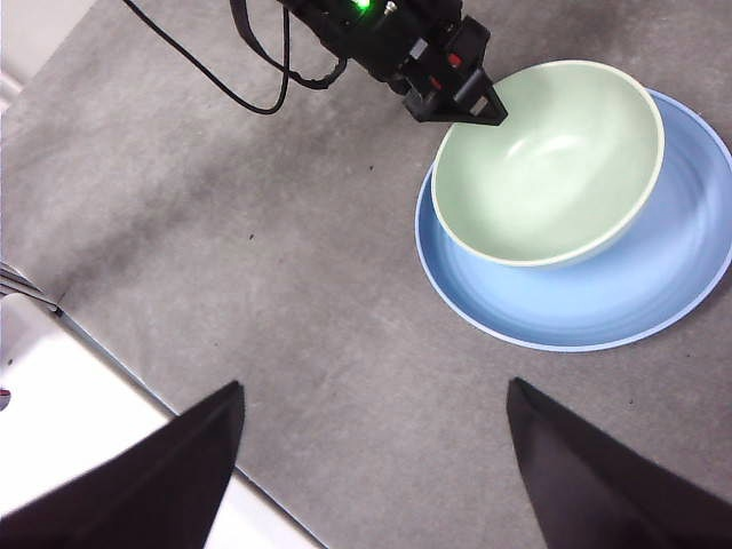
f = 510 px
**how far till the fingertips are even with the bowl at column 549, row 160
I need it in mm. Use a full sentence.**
The remaining forward travel before the fingers are even with the bowl at column 549, row 160 is 265 mm.

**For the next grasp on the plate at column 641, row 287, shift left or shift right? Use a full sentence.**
To grasp the plate at column 641, row 287, the jaws have to slide right.

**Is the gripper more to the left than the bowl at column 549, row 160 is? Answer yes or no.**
Yes.

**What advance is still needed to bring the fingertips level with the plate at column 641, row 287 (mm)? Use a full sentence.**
The plate at column 641, row 287 lies ahead of the gripper tips, along the gripper axis, by 197 mm.

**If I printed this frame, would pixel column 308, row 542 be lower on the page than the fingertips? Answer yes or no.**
Yes.

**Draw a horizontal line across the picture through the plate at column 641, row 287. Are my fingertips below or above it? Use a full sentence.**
The fingertips appear below the plate at column 641, row 287 in the picture.

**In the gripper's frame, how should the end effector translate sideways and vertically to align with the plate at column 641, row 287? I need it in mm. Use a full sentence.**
To center the plate at column 641, row 287 on the tool axis, the gripper moves 167 mm right and 55 mm down.

